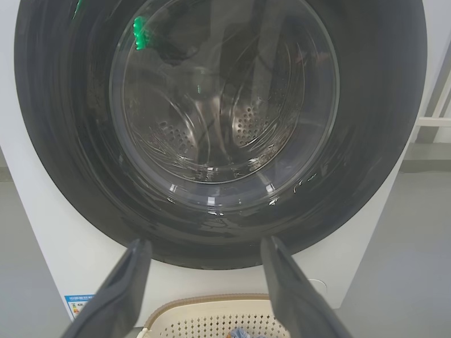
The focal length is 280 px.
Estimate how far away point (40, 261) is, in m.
0.75
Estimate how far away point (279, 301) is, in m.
0.09
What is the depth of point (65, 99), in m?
0.32
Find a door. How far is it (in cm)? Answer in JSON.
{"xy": [362, 168], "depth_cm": 39.2}
